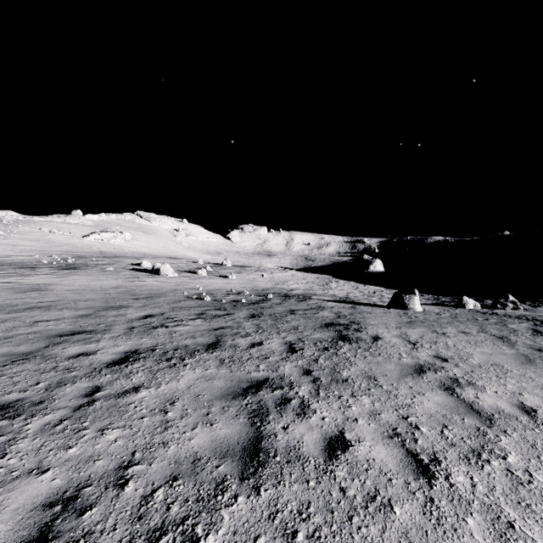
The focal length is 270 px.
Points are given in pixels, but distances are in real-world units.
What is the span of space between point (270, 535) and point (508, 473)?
3.21 m

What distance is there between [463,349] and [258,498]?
27.2ft

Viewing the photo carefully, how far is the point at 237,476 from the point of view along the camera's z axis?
10.3 feet

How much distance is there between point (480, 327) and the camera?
37.5 feet

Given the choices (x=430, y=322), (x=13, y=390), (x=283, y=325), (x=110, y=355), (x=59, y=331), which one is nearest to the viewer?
(x=13, y=390)

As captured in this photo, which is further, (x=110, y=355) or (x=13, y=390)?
(x=110, y=355)

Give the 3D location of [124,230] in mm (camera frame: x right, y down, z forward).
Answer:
(-41410, -11576, 76375)

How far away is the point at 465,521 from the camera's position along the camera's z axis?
9.11 feet

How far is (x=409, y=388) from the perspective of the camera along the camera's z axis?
5.59 m

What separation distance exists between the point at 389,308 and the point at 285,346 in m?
10.5

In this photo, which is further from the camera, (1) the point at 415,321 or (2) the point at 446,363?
(1) the point at 415,321

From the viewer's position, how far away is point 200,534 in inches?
97.3

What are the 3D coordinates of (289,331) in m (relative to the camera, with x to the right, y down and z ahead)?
(0.62, 2.03, 9.23)

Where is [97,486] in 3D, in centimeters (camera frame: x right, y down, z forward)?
(-184, 228, 288)

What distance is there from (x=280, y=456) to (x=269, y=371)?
2519 mm

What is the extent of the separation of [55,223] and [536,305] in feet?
263

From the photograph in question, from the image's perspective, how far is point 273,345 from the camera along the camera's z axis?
7648mm

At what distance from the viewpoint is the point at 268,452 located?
3539 millimetres

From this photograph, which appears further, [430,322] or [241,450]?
[430,322]

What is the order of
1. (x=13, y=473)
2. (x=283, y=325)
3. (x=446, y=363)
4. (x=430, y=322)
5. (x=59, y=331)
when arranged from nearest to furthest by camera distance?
(x=13, y=473) < (x=446, y=363) < (x=59, y=331) < (x=283, y=325) < (x=430, y=322)

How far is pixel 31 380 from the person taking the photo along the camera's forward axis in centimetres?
498

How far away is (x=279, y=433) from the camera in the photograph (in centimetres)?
392

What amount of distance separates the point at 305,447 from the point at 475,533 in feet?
6.07
